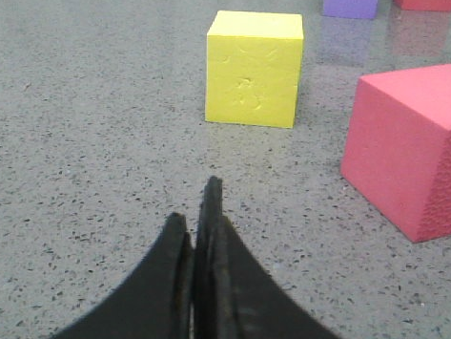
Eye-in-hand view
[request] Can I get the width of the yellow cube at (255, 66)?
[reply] 60 millimetres
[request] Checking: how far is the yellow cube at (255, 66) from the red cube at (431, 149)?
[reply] 127 millimetres
